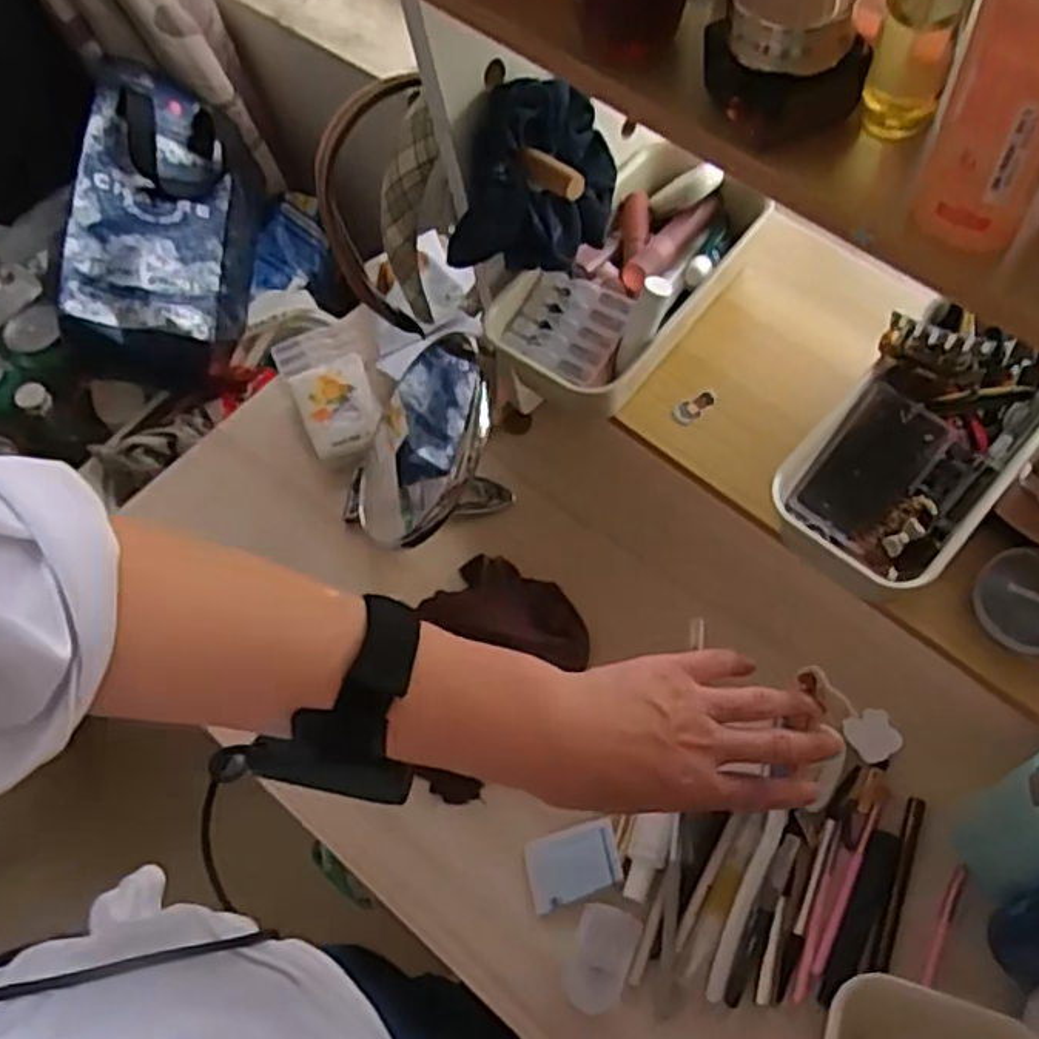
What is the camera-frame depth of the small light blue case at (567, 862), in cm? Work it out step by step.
Opposite edges: (527, 882), (619, 850)
True size across the view ≈ 5.8 cm
Apparent size = √((619 - 527)² + (882 - 850)²) = 97 px
Focal length ≈ 870 px
Distance from the camera = focal length × true size / apparent size = 870 × 5.8 / 97 = 52.0 cm
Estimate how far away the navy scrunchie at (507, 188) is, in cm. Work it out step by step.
Opposite edges: (529, 78), (529, 271)
True size across the view ≈ 10.6 cm
Apparent size = 271 - 78 = 193 px
Distance from the camera = focal length × true size / apparent size = 870 × 10.6 / 193 = 47.8 cm
